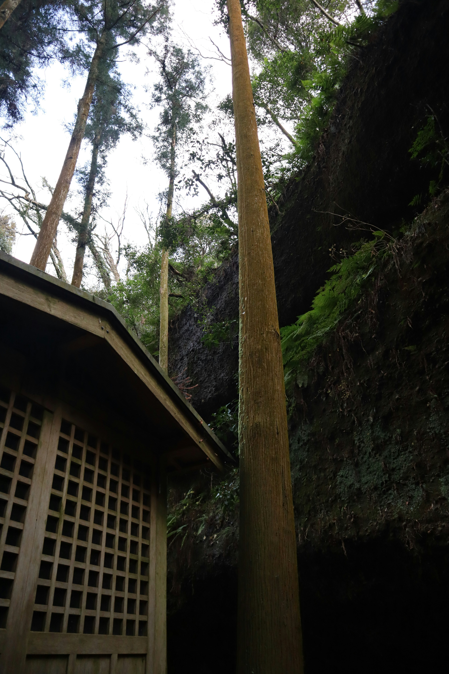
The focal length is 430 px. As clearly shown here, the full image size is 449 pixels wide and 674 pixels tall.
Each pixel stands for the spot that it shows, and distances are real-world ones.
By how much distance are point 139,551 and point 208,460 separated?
1.28 metres

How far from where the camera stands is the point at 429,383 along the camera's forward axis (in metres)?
4.39

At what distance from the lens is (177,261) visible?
51.2 ft

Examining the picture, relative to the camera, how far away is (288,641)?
2904 millimetres

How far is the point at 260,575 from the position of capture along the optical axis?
3.12m

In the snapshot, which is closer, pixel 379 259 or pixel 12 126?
pixel 379 259

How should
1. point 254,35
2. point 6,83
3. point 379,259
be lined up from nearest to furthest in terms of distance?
point 379,259, point 6,83, point 254,35

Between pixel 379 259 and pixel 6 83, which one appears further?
pixel 6 83

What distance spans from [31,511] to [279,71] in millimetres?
14062

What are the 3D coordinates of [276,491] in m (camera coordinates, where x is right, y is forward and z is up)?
(0.43, 3.51, -1.27)

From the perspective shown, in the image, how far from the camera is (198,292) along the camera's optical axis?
12.1 m

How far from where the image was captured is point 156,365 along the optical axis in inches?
184

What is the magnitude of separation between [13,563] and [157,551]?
1.92m

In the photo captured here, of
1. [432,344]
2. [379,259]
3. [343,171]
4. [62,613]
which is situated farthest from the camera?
[343,171]

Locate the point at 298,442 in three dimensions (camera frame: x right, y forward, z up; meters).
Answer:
(1.03, 5.90, -1.46)

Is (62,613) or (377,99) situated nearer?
(62,613)

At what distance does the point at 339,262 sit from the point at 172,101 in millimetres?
13934

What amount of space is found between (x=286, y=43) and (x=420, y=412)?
1584cm

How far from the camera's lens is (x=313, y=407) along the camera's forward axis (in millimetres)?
5930

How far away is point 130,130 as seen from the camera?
18.0 m

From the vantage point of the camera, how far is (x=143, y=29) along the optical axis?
54.7ft

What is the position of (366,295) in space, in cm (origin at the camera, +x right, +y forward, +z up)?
(188, 565, 56)

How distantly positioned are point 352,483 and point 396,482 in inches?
24.4
